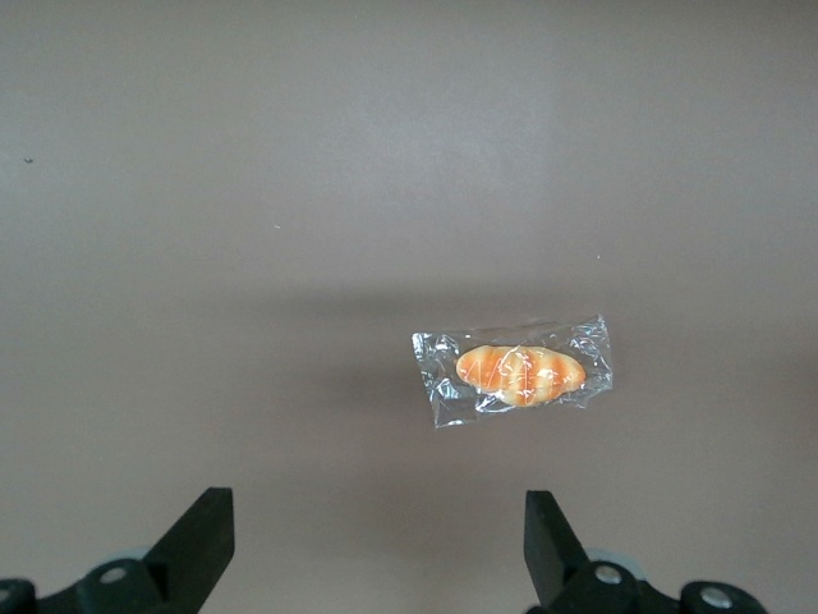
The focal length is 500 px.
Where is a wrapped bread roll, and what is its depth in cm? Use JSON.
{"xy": [518, 371], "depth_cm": 50.3}
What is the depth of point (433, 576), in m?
0.591
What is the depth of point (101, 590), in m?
0.098
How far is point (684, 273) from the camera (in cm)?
51.7
